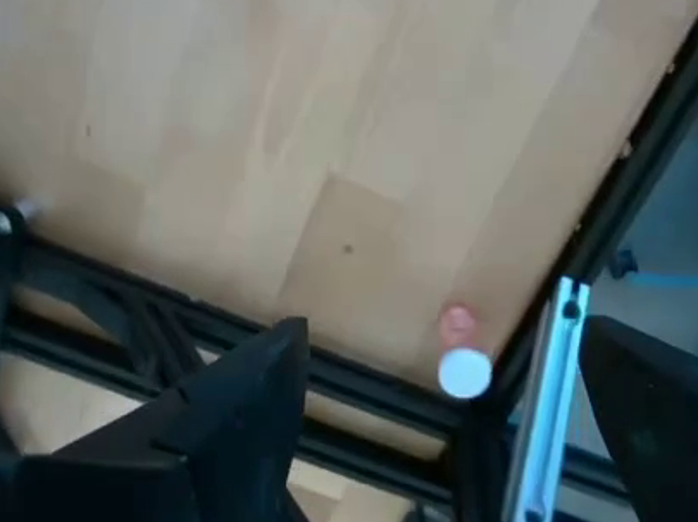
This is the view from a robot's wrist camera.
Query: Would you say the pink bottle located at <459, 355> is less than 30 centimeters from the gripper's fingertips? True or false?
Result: True.
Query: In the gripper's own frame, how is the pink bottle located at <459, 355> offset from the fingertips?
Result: Right by 2.7 centimeters / down by 9.6 centimeters / forward by 15.8 centimeters.
